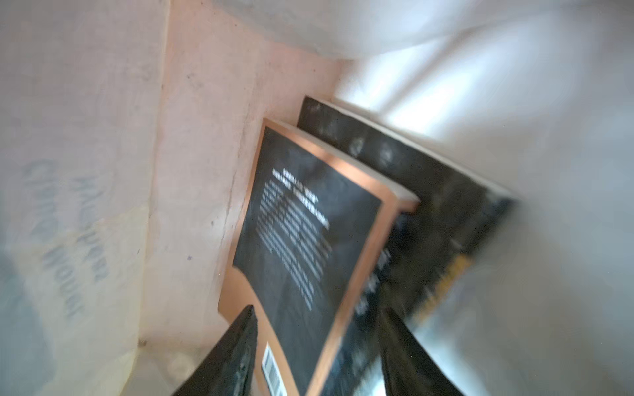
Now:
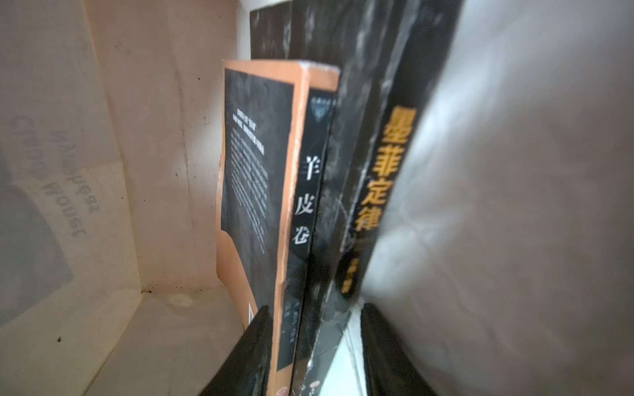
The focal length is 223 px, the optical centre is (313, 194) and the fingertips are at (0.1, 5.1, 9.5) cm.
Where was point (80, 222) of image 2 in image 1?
[80, 298]
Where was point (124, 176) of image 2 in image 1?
[149, 223]
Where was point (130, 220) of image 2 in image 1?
[142, 272]
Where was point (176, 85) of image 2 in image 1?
[240, 129]
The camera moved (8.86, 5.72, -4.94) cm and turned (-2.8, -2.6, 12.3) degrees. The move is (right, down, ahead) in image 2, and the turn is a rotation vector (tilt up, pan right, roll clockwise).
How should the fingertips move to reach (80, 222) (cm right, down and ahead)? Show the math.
Match in image 1: (80, 298)
Lens distortion: small
Without the rotation = (80, 298) rotated by (2.8, 2.6, -12.3) degrees = (130, 324)
Parallax in y = 324 - 222 = 102 px
Pixels from centre = 324 - 194 = 130 px
Depth = (focal length * move down - pixels from centre * move ahead) / parallax = (223 * 5.72 - 130 * (-4.94)) / 102 = (1275.56 - (-642.2)) / 102 = 1917.76 / 102 = 18.8 cm
Right of the camera = (x - centre x) * depth / focal length = (80 - 313) * 18.8 / 223 = -19.6 cm
Down from the camera = (y - centre y) * depth / focal length = (222 - 194) * 18.8 / 223 = 2.4 cm
Offset = (right, down, depth) - fingertips = (-19.6, 2.4, 18.8) - (0.1, 5.1, 9.5) = (-19.7, -2.7, 9.3) cm
Between the fingers? no
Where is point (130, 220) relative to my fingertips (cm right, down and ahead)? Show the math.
Match in image 1: (142, 272)
Lens distortion: small
Without the rotation = (142, 272) rotated by (2.8, 2.6, -12.3) degrees = (179, 290)
Parallax in y = 290 - 220 = 70 px
Pixels from centre = 290 - 194 = 96 px
Depth = (focal length * move down - pixels from centre * move ahead) / parallax = (223 * 5.72 - 96 * (-4.94)) / 70 = (1275.56 - (-474.24)) / 70 = 1749.8 / 70 = 25.0 cm
Right of the camera = (x - centre x) * depth / focal length = (130 - 313) * 25.0 / 223 = -20.5 cm
Down from the camera = (y - centre y) * depth / focal length = (220 - 194) * 25.0 / 223 = 2.9 cm
Offset = (right, down, depth) - fingertips = (-20.5, 2.9, 25.0) - (0.1, 5.1, 9.5) = (-20.6, -2.2, 15.5) cm
Between the fingers? no
